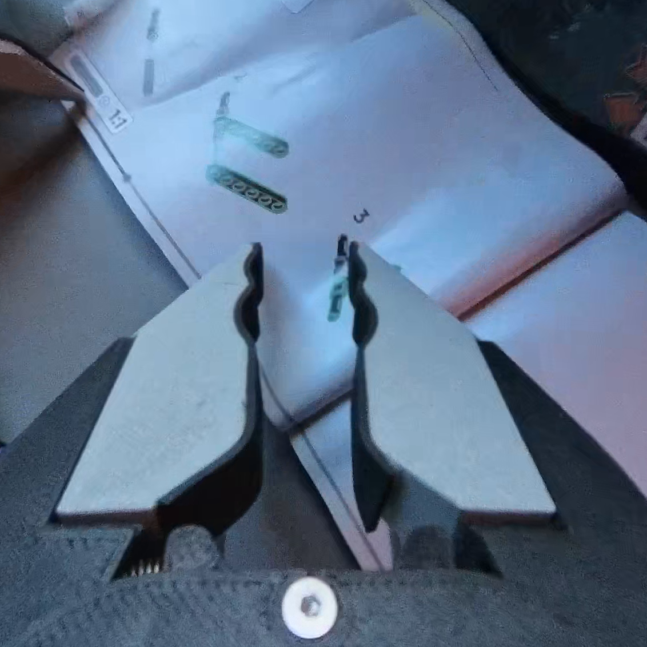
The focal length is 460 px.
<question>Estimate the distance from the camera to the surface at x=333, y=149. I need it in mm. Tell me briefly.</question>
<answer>158 mm.</answer>
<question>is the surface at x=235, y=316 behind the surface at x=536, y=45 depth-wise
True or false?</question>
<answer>False</answer>
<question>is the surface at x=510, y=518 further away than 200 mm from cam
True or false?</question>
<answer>False</answer>
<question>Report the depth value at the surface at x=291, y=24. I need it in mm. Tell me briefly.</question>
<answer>The surface at x=291, y=24 sits about 169 mm away.</answer>
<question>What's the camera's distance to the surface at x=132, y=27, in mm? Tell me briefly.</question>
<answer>The depth is 178 mm.</answer>
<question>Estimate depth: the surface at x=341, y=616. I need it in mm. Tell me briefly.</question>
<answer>Depth: 52 mm.</answer>
